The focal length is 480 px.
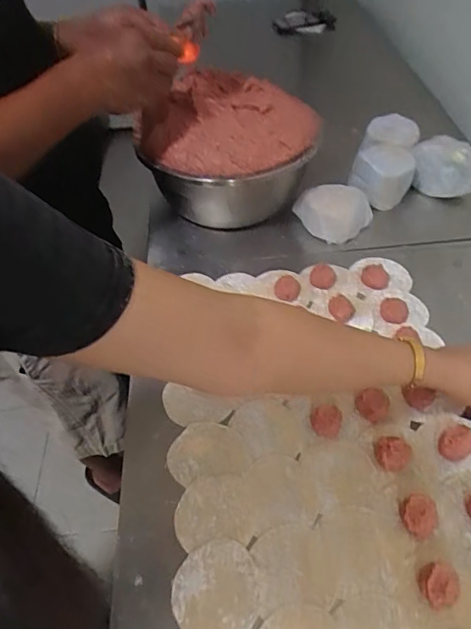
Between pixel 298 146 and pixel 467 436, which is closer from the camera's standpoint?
pixel 467 436

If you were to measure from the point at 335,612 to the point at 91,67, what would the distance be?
1.963 feet

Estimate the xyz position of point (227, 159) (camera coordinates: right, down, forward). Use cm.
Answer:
(-1.1, -21.2, 65.4)

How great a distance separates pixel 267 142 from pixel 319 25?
53.5cm

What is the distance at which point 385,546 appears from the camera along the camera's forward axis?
448 mm

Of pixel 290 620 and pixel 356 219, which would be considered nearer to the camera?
pixel 290 620

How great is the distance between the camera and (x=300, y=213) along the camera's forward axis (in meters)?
0.736

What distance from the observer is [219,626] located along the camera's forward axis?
417 millimetres

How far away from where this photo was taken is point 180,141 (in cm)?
68.6

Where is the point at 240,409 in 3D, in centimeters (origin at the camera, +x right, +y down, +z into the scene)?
(0.5, 10.8, 54.8)

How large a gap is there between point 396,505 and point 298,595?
0.418 feet

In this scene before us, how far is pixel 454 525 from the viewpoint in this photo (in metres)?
0.456

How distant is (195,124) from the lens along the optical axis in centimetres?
69.1

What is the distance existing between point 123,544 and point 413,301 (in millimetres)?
452

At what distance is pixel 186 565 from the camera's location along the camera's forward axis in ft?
1.461

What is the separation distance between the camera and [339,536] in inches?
18.01

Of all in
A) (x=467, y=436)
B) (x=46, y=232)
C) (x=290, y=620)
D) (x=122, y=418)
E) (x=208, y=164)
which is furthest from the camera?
(x=122, y=418)

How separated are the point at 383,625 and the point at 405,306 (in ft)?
1.165

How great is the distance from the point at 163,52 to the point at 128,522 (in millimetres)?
540

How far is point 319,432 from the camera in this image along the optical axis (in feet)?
1.716

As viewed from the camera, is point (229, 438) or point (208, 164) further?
point (208, 164)

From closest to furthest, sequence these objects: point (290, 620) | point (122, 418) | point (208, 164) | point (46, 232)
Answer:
point (46, 232) → point (290, 620) → point (208, 164) → point (122, 418)

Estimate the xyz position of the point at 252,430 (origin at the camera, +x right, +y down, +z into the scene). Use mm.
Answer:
(19, 129, 534)
